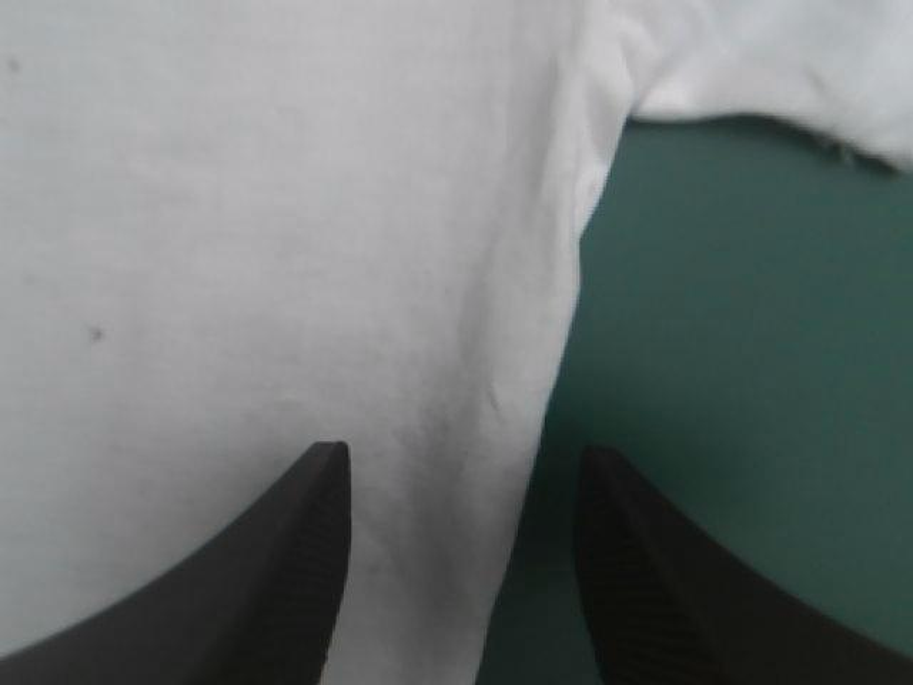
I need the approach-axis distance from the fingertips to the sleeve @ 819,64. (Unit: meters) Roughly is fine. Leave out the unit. 0.04
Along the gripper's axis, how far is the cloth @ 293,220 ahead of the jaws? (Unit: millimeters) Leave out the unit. 31
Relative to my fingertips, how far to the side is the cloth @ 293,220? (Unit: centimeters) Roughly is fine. left by 3
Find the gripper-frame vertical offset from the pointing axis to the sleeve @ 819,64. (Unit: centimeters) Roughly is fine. up by 7
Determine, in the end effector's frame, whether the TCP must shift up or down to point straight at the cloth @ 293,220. up
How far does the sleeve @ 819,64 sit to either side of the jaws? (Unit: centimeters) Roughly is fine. right by 7
